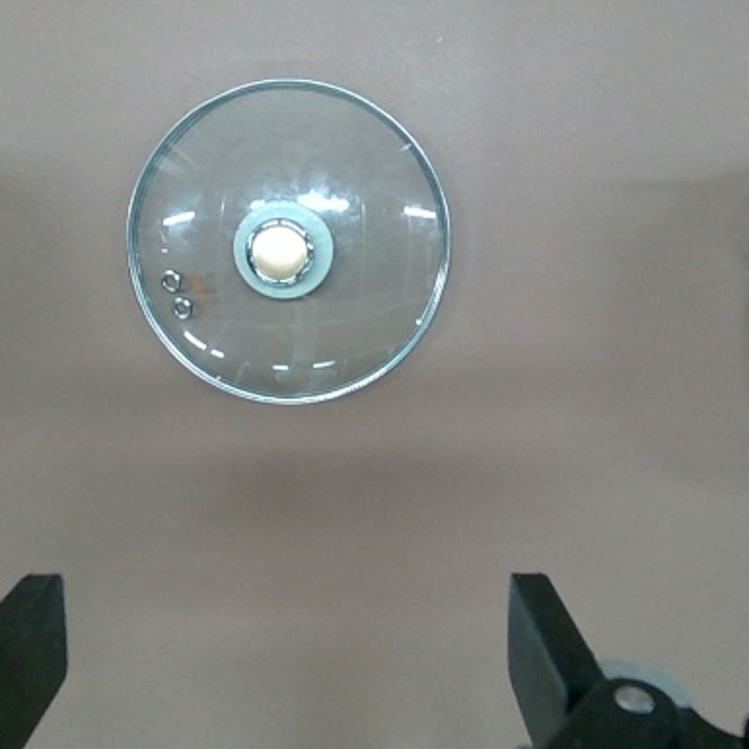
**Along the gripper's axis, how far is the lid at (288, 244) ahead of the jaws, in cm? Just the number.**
34.9

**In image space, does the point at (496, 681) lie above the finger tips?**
no

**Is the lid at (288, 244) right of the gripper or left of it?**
left

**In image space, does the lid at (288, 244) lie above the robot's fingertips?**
yes

